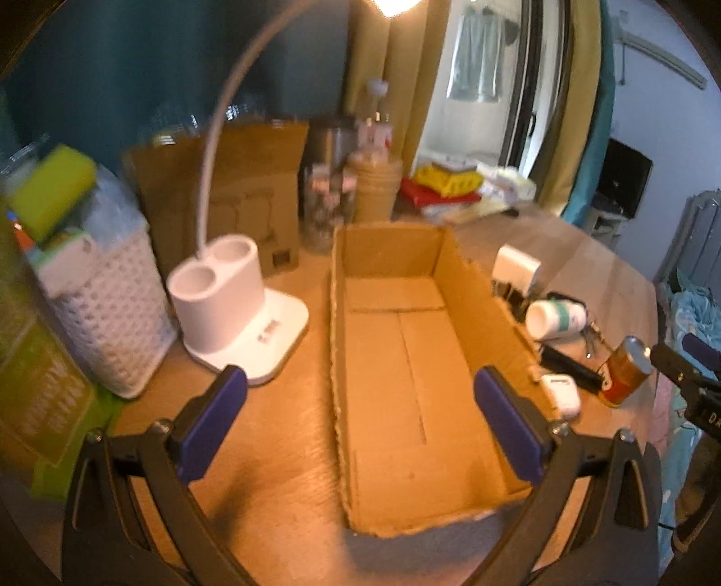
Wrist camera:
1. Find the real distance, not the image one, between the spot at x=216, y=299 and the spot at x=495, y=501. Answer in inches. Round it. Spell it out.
Ten inches.
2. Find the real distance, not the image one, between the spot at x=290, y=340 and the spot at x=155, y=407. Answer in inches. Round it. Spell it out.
Five inches.
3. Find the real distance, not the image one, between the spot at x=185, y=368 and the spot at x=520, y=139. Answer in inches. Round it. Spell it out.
Fifty-two inches.
